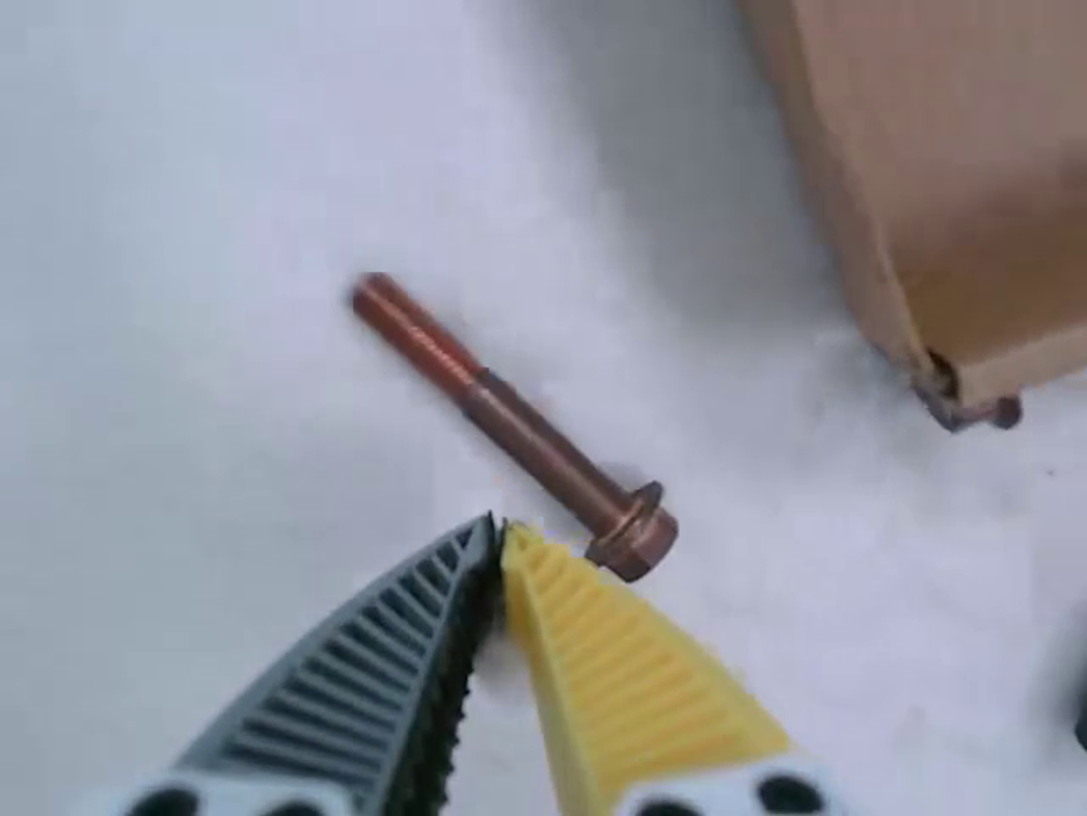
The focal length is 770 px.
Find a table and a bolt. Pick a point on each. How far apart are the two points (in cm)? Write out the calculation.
Table: pixel (185, 189), depth ≈ 13.6 cm
Bolt: pixel (493, 417), depth ≈ 13.9 cm
Difference across the image ≈ 6.7 cm
Depth difference = 13.9 − 13.6 = 0.3 cm
Distance = √(difference across the image² + depth difference²) = √(6.7² + 0.3²) = 6.7 cm
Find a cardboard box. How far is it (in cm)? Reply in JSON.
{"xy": [919, 170], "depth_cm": 12.6}
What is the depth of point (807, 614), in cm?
15.4
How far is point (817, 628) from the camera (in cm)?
15.5
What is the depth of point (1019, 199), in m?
0.127
